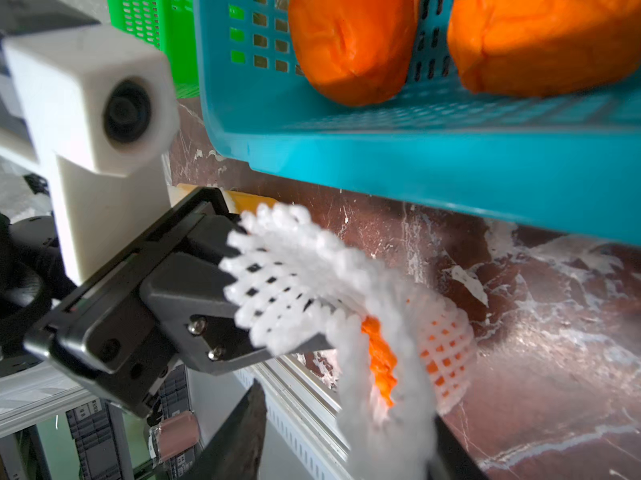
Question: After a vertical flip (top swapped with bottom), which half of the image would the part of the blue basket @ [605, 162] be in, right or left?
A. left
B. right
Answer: B

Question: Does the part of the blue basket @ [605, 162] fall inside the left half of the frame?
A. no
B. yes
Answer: A

